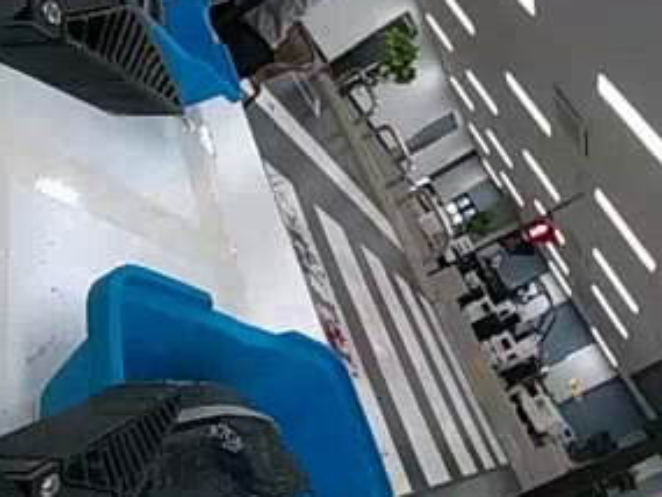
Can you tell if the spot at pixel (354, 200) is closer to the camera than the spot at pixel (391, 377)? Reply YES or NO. NO
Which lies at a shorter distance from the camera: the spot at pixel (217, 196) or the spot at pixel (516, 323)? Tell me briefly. That would be the spot at pixel (217, 196).
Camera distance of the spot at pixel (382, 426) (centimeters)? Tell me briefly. 283 cm.
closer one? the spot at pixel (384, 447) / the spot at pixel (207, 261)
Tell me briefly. The spot at pixel (207, 261), I think.
